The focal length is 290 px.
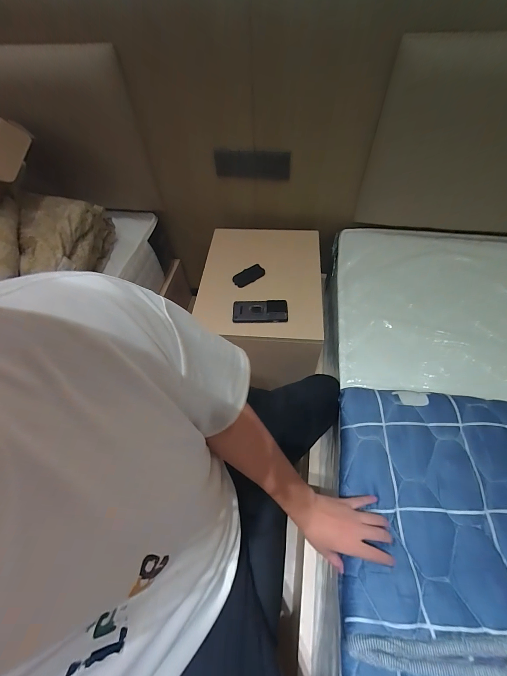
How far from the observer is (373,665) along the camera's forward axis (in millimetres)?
451

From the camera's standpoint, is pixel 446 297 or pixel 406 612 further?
pixel 446 297

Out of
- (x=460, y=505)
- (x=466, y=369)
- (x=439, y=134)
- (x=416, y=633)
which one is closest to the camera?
(x=416, y=633)

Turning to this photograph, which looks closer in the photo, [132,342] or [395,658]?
[132,342]

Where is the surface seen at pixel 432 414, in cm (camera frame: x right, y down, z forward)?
(38.9, 16.6, 63.2)

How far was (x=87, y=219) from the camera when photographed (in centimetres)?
96.5

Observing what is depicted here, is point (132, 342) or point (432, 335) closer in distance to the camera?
point (132, 342)

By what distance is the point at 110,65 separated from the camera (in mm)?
951

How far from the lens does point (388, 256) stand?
99.8 centimetres

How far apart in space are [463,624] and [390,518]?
15.6cm

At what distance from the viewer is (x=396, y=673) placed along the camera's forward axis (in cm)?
45.3

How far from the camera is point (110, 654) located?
0.734ft

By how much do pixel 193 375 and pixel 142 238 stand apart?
1.019 meters

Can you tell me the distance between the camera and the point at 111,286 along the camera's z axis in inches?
8.82

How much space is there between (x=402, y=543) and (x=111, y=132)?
64.70 inches

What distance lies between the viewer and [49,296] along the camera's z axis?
0.193m

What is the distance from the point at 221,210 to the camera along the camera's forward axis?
1.313 meters

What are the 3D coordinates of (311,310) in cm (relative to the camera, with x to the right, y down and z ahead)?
(18.1, -8.6, 90.9)

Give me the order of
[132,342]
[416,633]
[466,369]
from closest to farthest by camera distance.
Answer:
1. [132,342]
2. [416,633]
3. [466,369]

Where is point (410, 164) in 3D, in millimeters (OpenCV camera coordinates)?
(653, -720, 1209)

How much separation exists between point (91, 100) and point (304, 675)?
1869 mm

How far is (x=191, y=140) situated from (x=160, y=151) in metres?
0.226

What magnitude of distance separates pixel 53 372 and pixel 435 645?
644 mm
